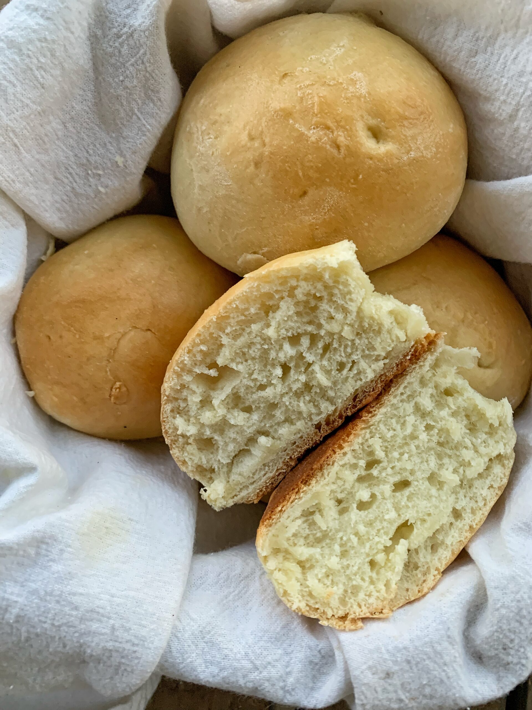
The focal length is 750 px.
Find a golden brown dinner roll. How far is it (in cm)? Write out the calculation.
Pixel: (316, 145)
Edge pixels: (171, 166), (463, 123)
Size in pixels = √((463 - 171)² + (166 - 123)²) = 295 px
Real size ≈ 8.8 cm
Depth = focal length · real size / size in pixels = 750 · 8.8 / 295 = 22.4 cm
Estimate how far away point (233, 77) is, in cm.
23.0
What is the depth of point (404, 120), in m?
0.22
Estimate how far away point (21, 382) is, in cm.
25.7
